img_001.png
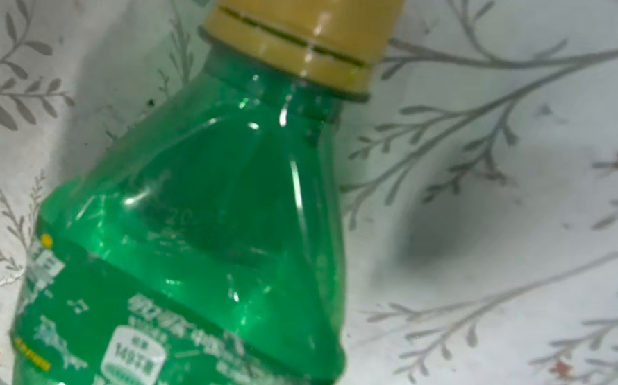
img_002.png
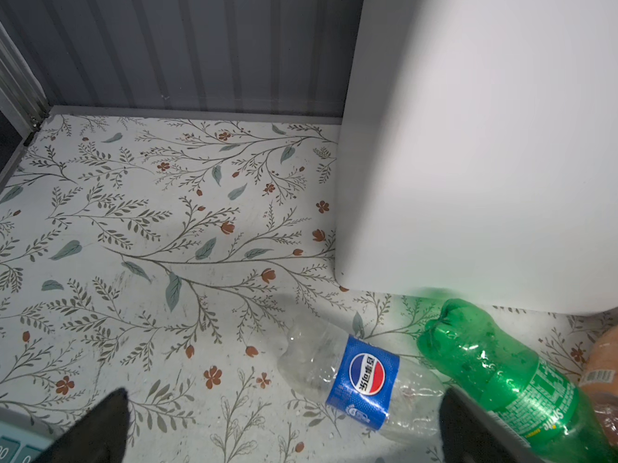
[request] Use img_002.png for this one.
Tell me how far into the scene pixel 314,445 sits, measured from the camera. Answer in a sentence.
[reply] In camera coordinates, pixel 314,445 has a depth of 257 mm.
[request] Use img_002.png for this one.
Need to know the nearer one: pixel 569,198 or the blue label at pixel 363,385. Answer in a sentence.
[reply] Between pixel 569,198 and the blue label at pixel 363,385, the one closer to the camera is pixel 569,198.
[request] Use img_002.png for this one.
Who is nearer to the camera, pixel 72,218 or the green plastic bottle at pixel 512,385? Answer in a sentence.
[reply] Between pixel 72,218 and the green plastic bottle at pixel 512,385, the one closer to the camera is the green plastic bottle at pixel 512,385.
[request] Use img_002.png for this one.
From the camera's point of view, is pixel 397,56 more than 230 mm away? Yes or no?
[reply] No.
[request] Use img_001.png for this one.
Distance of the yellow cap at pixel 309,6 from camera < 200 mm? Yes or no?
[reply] Yes.
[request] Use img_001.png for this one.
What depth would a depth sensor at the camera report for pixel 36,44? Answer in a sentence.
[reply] The camera sees pixel 36,44 at a depth of 99 mm.
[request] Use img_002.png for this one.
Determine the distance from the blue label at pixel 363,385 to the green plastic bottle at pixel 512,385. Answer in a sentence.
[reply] The distance of the blue label at pixel 363,385 from the green plastic bottle at pixel 512,385 is about 111 mm.
